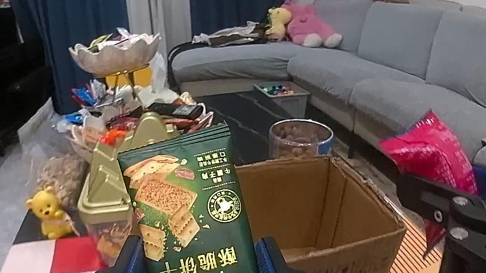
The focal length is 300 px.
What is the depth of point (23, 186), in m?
1.460
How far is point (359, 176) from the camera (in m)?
0.285
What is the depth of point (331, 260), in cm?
20.1
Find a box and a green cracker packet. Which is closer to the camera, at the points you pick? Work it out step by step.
Box: pixel (336, 228), depth ≈ 33.9 cm
Green cracker packet: pixel (183, 186), depth ≈ 12.3 cm
Compare the depths: 12.3 < 33.9
Closer: green cracker packet
